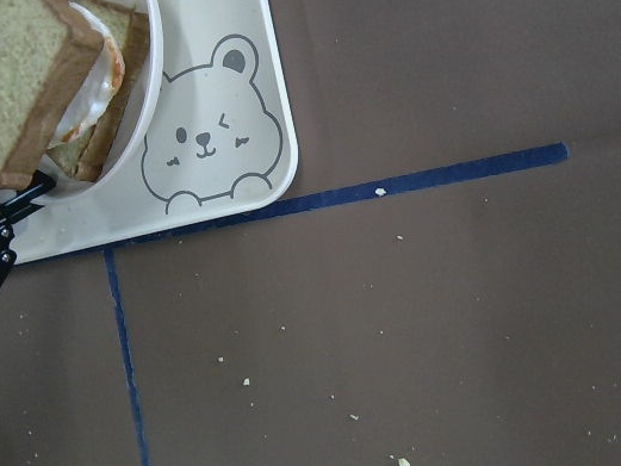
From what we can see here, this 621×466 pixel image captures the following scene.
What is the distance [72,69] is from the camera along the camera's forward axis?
12.98 inches

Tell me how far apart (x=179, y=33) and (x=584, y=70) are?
252 millimetres

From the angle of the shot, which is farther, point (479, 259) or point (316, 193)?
point (316, 193)

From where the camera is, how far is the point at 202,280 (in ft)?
1.258

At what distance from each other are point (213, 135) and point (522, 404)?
0.246 meters

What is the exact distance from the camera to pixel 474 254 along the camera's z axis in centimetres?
29.4

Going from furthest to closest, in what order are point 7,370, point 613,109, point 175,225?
point 7,370 → point 175,225 → point 613,109

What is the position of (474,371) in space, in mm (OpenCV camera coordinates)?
(90, 76, 301)

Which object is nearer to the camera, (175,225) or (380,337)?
(380,337)

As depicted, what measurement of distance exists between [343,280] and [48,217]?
25.8 centimetres

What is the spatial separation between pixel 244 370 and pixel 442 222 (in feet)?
0.553

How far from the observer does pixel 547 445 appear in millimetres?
287

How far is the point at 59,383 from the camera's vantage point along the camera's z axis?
1.521 ft

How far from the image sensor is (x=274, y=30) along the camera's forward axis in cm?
33.5

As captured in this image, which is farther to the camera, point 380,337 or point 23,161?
point 23,161

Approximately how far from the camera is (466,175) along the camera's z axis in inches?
11.48

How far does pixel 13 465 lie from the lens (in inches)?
19.82

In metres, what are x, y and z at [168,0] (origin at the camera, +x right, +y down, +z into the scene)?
(-0.095, -0.156, 0.370)

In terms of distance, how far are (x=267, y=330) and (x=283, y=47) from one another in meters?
0.180

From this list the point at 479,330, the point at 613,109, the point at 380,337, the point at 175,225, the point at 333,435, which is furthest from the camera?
the point at 175,225

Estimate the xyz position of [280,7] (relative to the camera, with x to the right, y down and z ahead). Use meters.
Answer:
(-0.018, -0.137, 0.332)

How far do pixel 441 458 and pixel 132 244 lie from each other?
0.255m

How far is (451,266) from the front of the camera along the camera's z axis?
11.85 inches
